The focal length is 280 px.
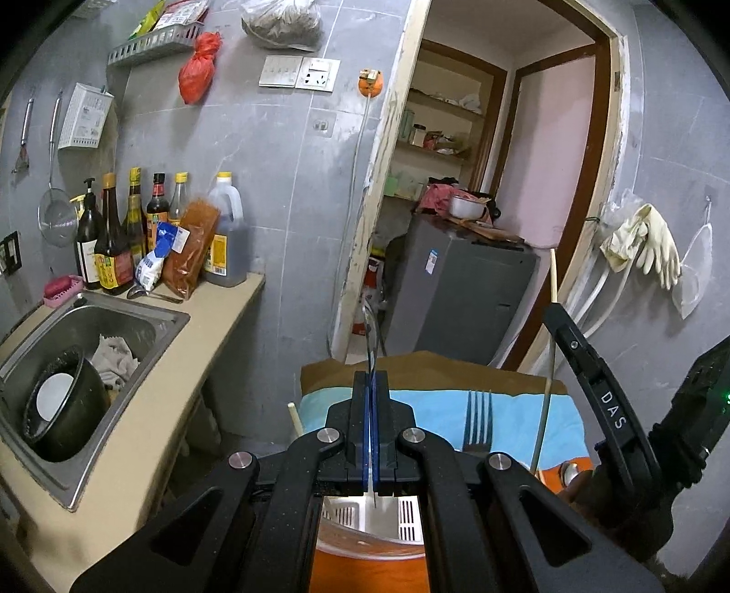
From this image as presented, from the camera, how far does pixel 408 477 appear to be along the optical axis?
65 millimetres

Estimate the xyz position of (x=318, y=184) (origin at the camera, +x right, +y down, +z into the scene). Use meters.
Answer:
(-0.106, -0.275, 0.578)

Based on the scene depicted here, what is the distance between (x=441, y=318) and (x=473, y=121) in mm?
1509

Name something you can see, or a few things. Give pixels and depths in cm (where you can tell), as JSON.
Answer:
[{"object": "white basket", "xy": [406, 524]}, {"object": "fork", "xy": [478, 420], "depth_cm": 37.1}, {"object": "counter", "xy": [182, 392], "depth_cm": 31.1}, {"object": "thin metal utensil", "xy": [371, 328]}, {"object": "blue cloth", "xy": [520, 410], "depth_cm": 39.9}]

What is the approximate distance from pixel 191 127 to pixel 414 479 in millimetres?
757

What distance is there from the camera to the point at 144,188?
511 mm

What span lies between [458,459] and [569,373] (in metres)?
1.062

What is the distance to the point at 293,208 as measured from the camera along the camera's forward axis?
0.598m

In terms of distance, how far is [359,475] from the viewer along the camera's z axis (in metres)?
0.065

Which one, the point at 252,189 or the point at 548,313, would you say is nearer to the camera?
the point at 548,313

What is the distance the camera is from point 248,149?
0.517 m

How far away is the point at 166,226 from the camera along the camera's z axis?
513 millimetres

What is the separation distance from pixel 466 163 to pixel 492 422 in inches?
74.17

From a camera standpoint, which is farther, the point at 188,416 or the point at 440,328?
the point at 440,328

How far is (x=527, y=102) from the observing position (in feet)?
3.793

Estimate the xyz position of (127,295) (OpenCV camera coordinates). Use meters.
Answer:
(-0.515, -0.028, 0.441)

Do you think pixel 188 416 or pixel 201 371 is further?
pixel 201 371

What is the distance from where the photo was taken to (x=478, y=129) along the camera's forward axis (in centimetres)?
157.1
